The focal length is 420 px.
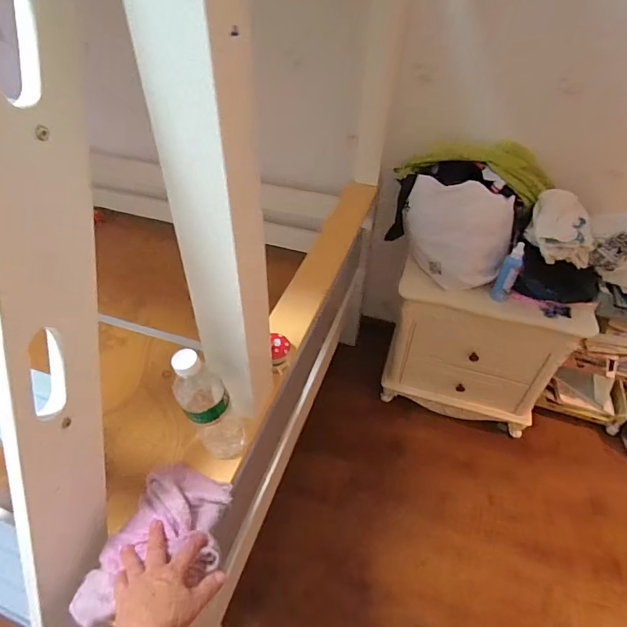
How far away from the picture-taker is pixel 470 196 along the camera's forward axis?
44.43 inches

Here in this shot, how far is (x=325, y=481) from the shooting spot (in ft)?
4.606

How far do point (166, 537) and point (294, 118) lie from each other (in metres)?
1.200

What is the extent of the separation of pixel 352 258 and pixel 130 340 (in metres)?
0.786

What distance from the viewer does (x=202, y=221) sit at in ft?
1.501

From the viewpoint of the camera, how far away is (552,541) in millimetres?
1282

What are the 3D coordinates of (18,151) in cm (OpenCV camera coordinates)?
(-24.6, -13.5, 34.8)

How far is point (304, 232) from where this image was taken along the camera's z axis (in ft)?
4.971

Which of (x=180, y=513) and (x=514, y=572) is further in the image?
(x=514, y=572)

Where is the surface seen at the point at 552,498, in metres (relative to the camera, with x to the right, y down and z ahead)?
(0.766, 0.595, 1.360)

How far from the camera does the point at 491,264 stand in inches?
48.03

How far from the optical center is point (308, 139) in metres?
1.352

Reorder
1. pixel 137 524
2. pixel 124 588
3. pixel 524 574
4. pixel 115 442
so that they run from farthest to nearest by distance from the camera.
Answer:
pixel 524 574 → pixel 115 442 → pixel 137 524 → pixel 124 588

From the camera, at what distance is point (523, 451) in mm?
1466

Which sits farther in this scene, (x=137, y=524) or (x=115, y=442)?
(x=115, y=442)

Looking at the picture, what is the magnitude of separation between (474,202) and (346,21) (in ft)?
1.941

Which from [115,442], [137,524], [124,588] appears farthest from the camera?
[115,442]

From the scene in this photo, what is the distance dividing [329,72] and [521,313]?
2.924ft

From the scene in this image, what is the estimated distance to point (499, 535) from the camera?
128.3 centimetres

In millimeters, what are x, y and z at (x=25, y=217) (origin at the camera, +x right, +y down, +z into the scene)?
(-255, -85, 369)

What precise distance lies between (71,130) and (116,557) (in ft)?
1.648

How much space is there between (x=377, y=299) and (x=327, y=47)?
1090mm

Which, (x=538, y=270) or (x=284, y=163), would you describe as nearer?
(x=538, y=270)
